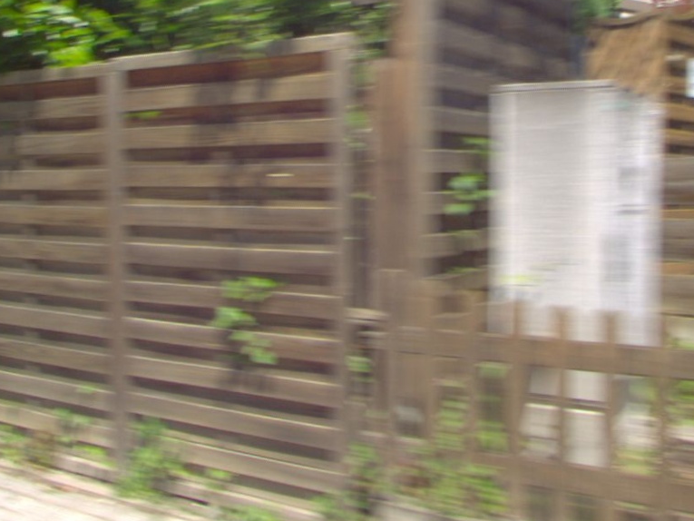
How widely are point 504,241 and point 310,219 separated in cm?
102

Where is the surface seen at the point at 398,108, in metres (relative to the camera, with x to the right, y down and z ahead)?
(0.19, -0.55, 3.32)

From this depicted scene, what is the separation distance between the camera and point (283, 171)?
338 cm

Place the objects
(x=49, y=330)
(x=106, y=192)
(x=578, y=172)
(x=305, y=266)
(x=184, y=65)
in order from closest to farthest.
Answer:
(x=578, y=172)
(x=305, y=266)
(x=184, y=65)
(x=106, y=192)
(x=49, y=330)

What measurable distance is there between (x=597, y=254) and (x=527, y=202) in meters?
0.30

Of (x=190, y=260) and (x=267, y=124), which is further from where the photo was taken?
(x=190, y=260)

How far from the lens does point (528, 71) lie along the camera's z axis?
164 inches

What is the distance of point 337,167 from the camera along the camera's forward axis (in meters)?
3.23

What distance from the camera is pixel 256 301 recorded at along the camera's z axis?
11.4ft

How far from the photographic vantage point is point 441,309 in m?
3.10

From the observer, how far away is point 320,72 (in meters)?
3.29

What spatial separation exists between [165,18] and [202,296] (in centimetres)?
124

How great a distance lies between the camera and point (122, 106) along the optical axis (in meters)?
3.79

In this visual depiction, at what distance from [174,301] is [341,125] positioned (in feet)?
3.64

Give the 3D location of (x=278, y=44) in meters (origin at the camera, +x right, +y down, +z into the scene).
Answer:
(-0.27, -0.82, 3.44)

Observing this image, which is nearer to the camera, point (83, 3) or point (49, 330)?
point (49, 330)

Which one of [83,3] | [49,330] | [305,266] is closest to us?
[305,266]

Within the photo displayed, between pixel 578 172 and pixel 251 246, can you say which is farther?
pixel 251 246

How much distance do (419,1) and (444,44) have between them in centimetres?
20

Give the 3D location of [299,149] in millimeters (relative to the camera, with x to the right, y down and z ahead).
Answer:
(-178, -406, 3361)

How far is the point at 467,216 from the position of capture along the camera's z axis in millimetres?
3644

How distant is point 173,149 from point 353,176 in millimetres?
850

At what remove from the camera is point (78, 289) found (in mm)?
4067
